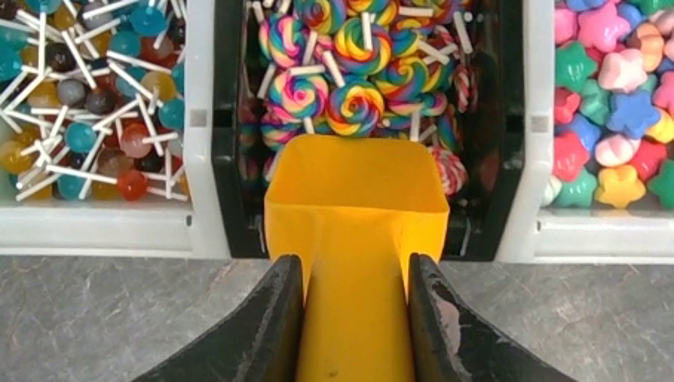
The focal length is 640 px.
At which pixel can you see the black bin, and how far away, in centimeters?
[511, 54], 24.5 centimeters

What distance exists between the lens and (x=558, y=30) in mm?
301

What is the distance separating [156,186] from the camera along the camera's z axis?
304 mm

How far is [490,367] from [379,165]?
0.12m

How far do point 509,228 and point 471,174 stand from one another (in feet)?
0.10

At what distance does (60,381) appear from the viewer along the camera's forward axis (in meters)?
0.32

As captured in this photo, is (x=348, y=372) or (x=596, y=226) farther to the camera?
(x=596, y=226)

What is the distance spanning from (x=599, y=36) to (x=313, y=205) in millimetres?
191

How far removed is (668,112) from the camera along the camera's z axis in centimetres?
30.0

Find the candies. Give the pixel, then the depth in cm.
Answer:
(631, 76), 29.2 cm

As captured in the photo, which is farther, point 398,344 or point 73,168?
point 73,168

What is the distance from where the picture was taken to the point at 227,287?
320mm

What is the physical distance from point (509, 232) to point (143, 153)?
0.17 meters

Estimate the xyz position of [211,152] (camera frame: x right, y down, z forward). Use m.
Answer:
(-0.047, -0.015, 0.245)

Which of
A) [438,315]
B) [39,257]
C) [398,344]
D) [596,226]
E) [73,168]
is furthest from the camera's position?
[39,257]

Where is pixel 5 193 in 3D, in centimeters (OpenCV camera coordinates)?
(-15.3, 0.1, 30.2)

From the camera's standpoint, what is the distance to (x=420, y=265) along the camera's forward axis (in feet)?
0.44

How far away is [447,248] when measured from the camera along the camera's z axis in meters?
0.28

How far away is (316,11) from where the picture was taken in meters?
0.28
